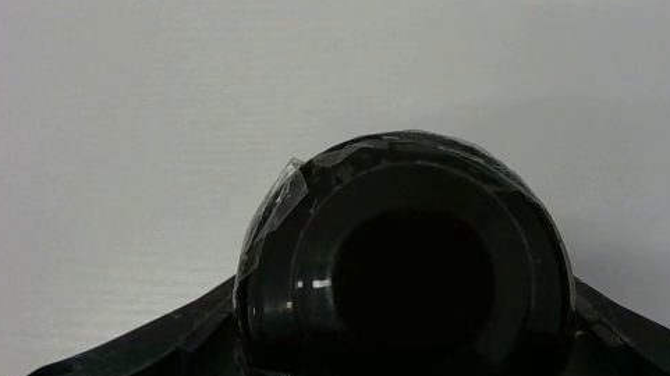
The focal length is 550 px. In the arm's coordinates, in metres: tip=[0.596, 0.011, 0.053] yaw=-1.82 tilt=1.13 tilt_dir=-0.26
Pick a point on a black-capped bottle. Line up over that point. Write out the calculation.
Black-capped bottle: pixel (403, 280)
Going straight down, the gripper lands at: (404, 271)
Gap right in the picture ≈ 0.000 m
Gap up in the picture ≈ -0.009 m
Picture right, in the arm's axes = (cos(yaw), sin(yaw)) = (cos(-1.82), sin(-1.82)) = (-0.247, -0.969)
Picture up, in the arm's axes = (-sin(yaw), cos(yaw)) = (0.969, -0.247)
Move = gap right × picture right + gap up × picture up = 0.000 × (-0.247, -0.969) + (-0.009) × (0.969, -0.247) = (-0.009, 0.002) m
Goal = tip + move = (0.596, 0.011) + (-0.009, 0.002) = (0.587, 0.013) m
Distance to move = √((-0.009)² + 0.002²) = 0.009 m
Lined up already (within 0.02 m)? 0.009 < 0.02, so yes
